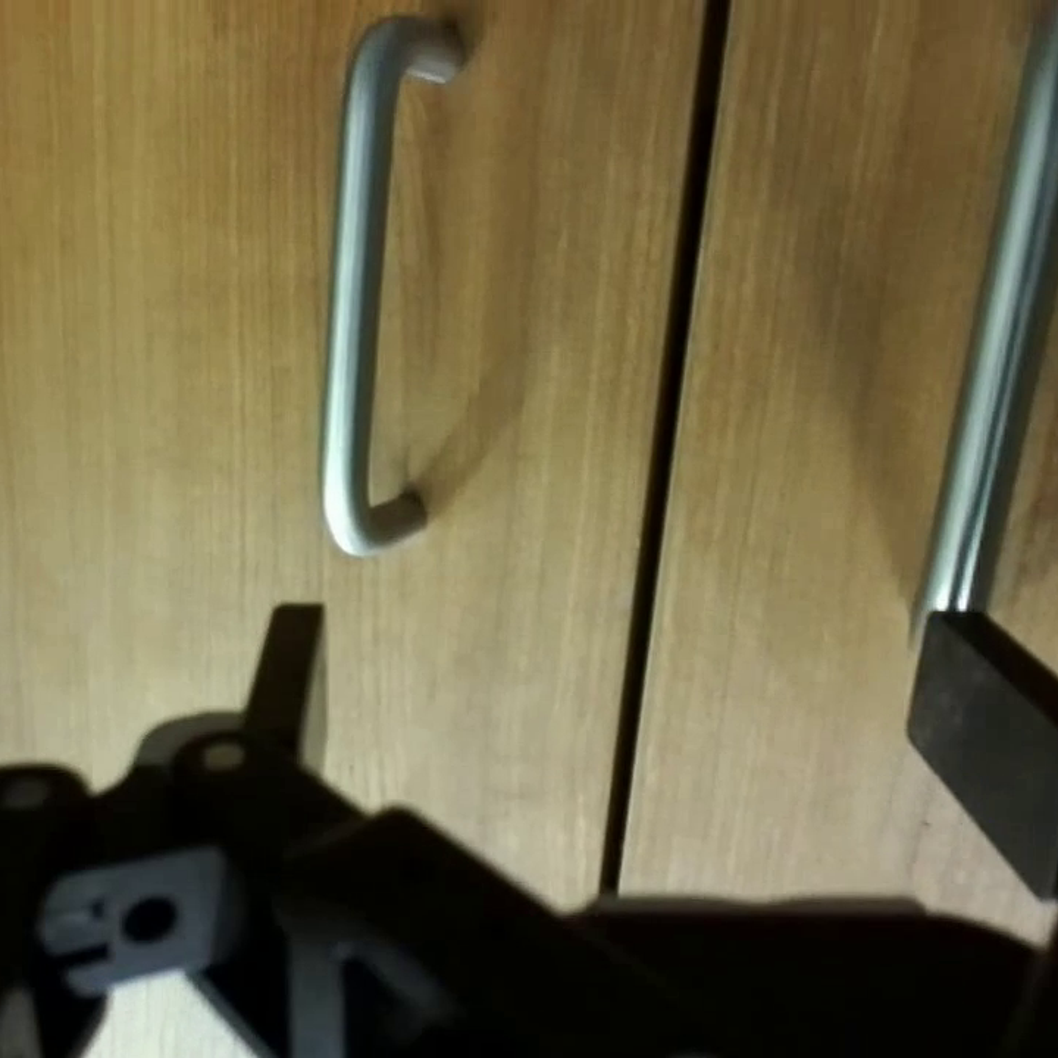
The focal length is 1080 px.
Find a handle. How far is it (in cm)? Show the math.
Pixel: (1011, 307)
Endpoints: (979, 304), (1050, 318)
Size in the image = √((1050 − 979)² + (318 − 304)²) = 72 px
Real size ≈ 1.0 cm
Distance = focal length × real size / size in the image = 1080 × 1.0 / 72 = 15.0 cm
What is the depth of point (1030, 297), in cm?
15.5
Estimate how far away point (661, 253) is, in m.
0.206
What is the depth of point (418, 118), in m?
0.220
